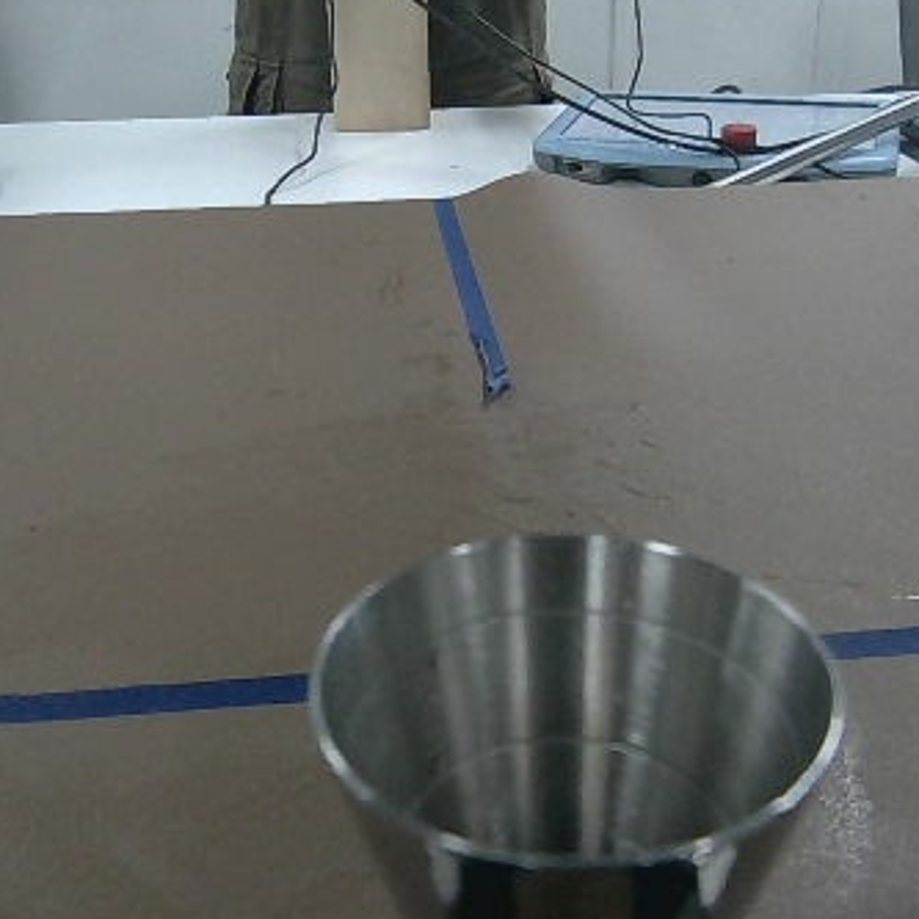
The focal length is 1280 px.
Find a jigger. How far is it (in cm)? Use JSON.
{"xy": [578, 732], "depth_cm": 16.3}
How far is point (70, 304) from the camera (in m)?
0.533
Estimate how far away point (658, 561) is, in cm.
15.4
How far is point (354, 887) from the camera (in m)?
0.244
